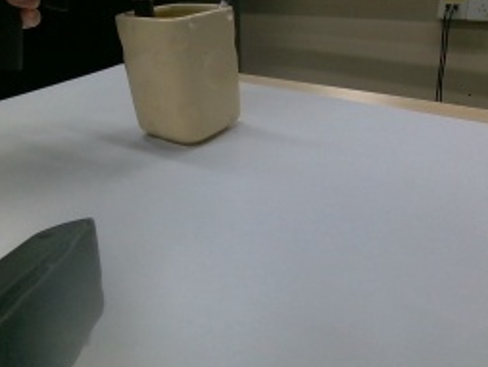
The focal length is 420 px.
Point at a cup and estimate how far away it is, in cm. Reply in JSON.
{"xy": [177, 43], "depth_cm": 32.9}
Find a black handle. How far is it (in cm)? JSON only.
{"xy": [4, 22], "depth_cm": 31.7}
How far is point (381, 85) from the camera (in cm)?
151.7
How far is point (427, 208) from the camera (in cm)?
27.3
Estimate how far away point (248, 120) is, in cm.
43.0
